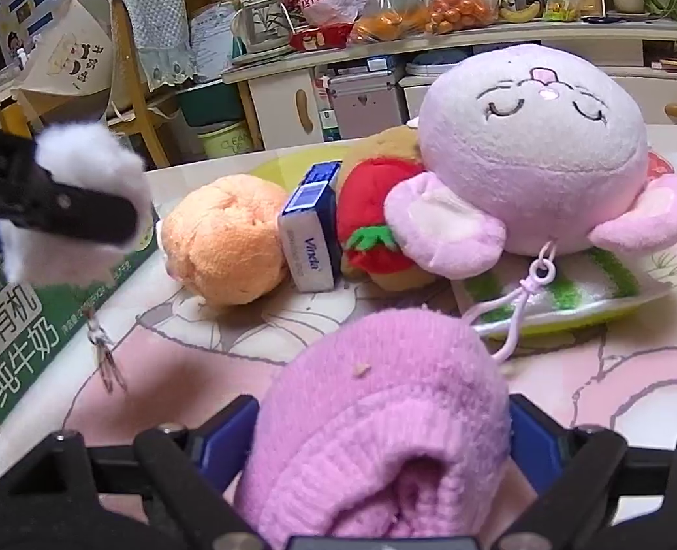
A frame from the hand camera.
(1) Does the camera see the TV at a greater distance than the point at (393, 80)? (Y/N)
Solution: can't see any TV
(2) The point at (386, 50) — depth? Give it in millimetres.
Solution: around 1193 mm
(3) From this vantage point, how far off is the pink plush located at (530, 145)? Give it in millimetres.
Solution: around 169 mm
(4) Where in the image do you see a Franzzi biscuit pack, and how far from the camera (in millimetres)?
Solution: not in view
(5) Point to the strawberry plush.
Solution: (373, 224)
(6) Find the blue tissue pack. Give the pixel, then the depth in millimetres.
Solution: (311, 230), 252 mm
